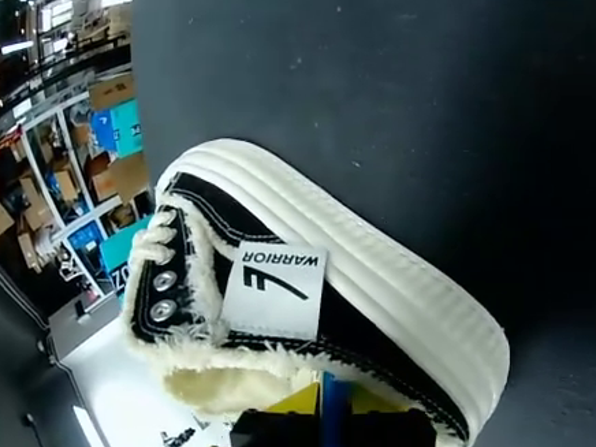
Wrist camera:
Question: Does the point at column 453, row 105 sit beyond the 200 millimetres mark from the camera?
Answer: nope

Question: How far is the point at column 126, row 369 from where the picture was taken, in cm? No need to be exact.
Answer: 263 centimetres

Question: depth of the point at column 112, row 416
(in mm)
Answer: 2217 millimetres

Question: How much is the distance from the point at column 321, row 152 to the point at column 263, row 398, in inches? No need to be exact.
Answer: 5 inches

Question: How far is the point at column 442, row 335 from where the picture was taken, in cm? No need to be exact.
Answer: 8 centimetres

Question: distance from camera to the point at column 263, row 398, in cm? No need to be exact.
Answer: 13 centimetres

